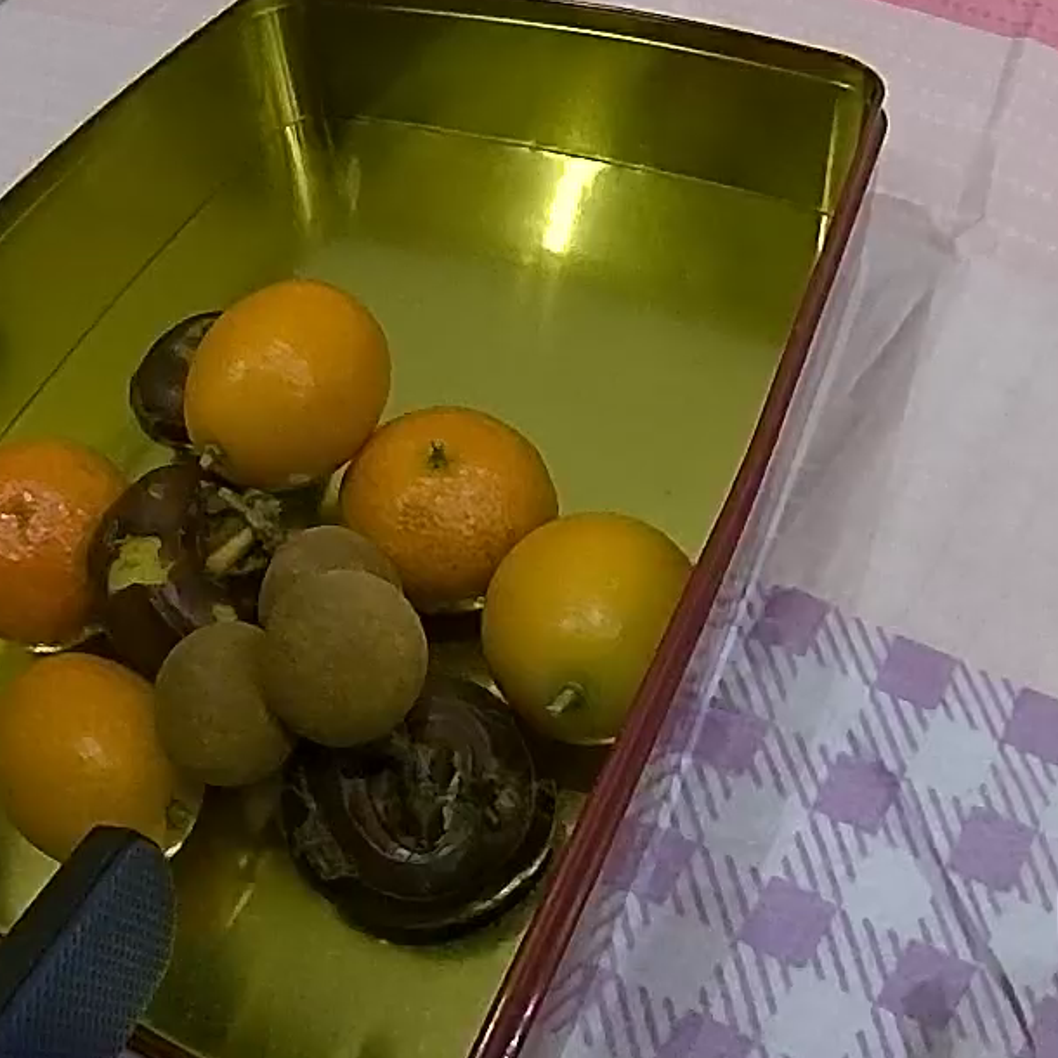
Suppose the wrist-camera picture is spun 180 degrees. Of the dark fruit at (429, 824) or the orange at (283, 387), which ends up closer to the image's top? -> The dark fruit
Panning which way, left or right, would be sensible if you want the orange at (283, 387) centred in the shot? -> Left
